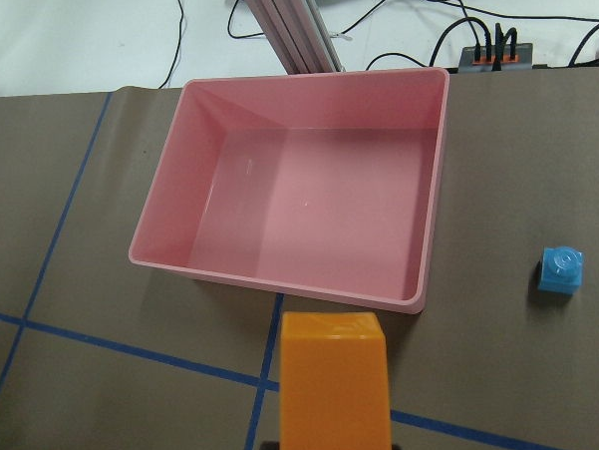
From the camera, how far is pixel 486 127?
0.530 metres

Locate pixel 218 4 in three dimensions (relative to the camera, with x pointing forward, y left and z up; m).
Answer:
(0.938, 0.166, 0.452)

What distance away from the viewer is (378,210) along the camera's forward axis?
0.538m

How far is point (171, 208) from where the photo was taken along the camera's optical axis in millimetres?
569

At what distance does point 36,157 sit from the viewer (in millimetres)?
800

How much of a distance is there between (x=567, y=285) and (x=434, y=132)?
22.4 centimetres

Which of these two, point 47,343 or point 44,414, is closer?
point 44,414

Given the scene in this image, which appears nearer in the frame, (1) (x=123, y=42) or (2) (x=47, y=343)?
(2) (x=47, y=343)

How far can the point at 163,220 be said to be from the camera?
1.830 ft

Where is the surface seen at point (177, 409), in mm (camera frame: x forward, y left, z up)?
(540, 143, -216)

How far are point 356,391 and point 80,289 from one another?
620 mm

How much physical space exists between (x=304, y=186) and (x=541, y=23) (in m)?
0.430

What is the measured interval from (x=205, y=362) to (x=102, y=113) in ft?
1.572

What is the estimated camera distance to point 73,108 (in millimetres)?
814

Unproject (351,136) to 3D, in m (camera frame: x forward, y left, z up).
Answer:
(0.586, -0.066, 0.113)

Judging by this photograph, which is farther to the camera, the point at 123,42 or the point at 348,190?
the point at 123,42

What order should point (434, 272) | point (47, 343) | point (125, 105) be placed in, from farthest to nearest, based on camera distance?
point (125, 105) → point (47, 343) → point (434, 272)

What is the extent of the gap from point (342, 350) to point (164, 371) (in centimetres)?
48.2

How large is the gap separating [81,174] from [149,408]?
1.311ft

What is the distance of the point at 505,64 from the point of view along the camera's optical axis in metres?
0.632

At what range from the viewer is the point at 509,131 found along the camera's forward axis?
0.519 meters

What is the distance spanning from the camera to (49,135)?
0.811 m

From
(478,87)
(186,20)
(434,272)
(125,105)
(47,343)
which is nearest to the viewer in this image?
(434,272)
